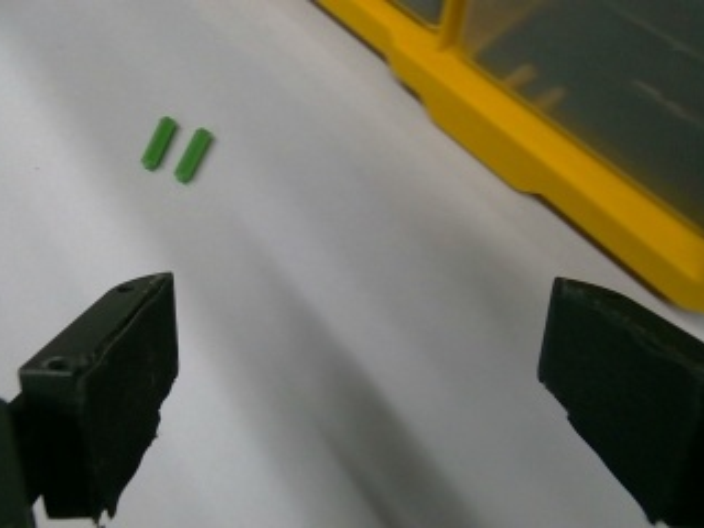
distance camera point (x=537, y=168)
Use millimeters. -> Roughly 177 millimetres.
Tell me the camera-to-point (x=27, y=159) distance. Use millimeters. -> Roughly 200 millimetres.
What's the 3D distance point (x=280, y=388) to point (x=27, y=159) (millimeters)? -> Roughly 154 millimetres.
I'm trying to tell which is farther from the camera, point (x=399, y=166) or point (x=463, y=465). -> Point (x=399, y=166).
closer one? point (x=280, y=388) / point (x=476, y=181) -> Point (x=280, y=388).
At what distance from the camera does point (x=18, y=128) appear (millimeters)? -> Roughly 207 millimetres.
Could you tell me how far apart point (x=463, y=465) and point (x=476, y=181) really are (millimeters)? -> Roughly 107 millimetres.
